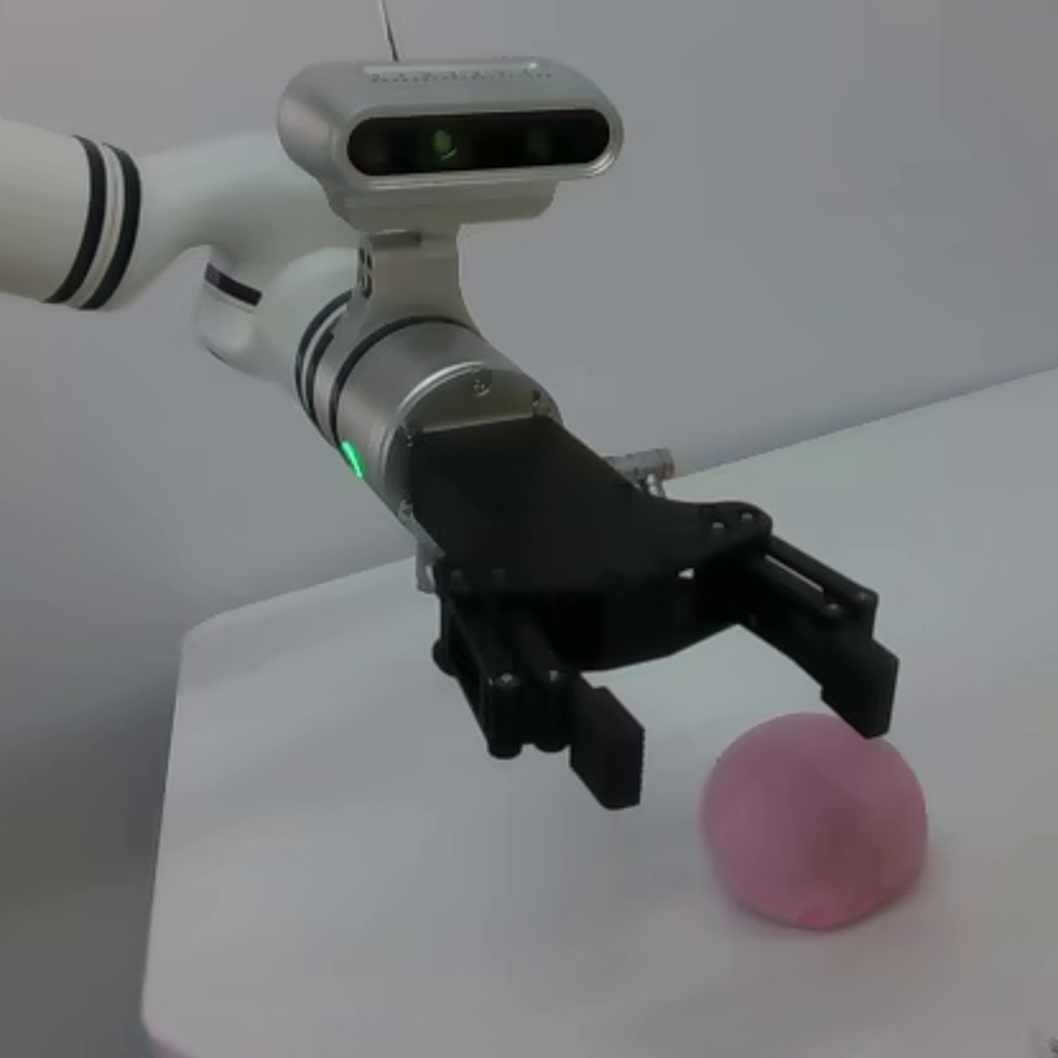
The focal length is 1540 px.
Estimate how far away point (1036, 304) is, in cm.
94.6
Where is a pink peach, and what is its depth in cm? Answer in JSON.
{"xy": [819, 824], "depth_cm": 44.8}
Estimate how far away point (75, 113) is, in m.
0.813
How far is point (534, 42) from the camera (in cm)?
84.9
